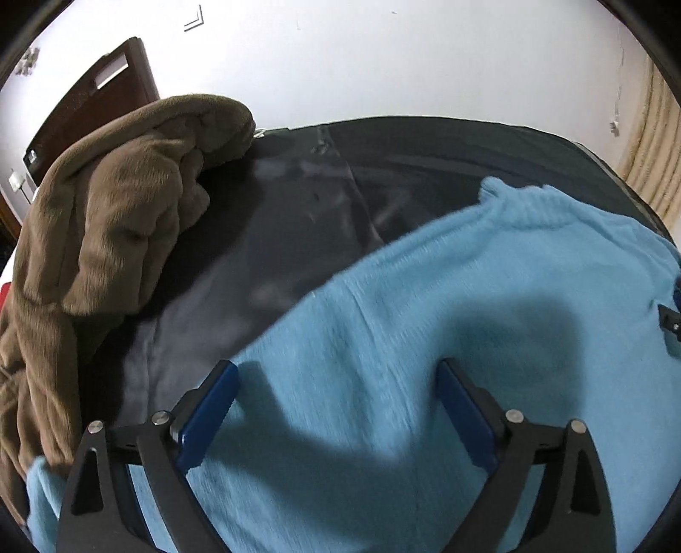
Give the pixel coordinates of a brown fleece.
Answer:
[107,204]

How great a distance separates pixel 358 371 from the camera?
0.107 metres

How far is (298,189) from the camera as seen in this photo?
209 mm

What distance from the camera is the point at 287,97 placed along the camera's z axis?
2.255 ft

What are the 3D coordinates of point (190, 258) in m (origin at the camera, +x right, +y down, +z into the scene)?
(-0.110, -0.023, 0.176)

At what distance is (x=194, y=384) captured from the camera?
119 millimetres

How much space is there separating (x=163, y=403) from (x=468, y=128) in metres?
0.449

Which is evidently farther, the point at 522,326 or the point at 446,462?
the point at 522,326

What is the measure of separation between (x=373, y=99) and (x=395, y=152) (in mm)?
635

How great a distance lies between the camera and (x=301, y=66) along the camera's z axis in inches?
23.33

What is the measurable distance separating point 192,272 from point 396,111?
0.825m

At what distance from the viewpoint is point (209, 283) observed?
16.0cm

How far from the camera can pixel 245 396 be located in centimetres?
10.7

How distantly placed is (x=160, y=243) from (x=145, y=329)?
6.0 centimetres

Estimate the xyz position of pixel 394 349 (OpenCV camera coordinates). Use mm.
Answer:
(25, 26, 106)

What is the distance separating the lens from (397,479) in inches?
3.18

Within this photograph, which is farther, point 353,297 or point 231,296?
point 231,296
